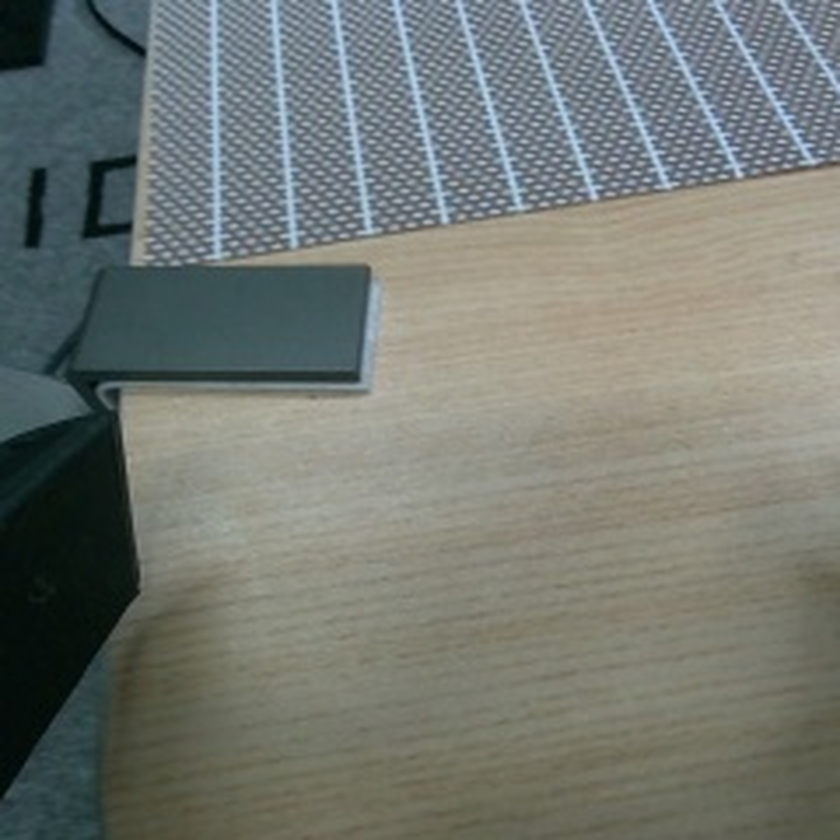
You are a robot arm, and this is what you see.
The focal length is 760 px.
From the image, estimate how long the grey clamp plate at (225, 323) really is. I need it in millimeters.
Around 46 mm.
